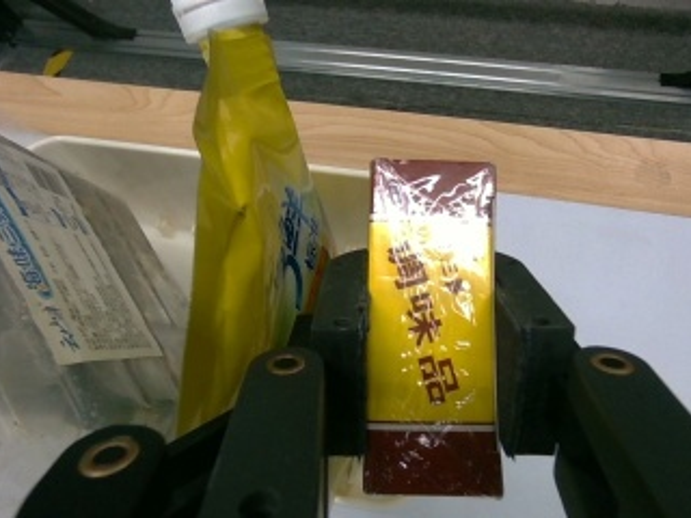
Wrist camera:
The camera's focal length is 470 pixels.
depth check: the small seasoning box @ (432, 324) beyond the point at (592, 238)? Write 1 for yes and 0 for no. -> 0
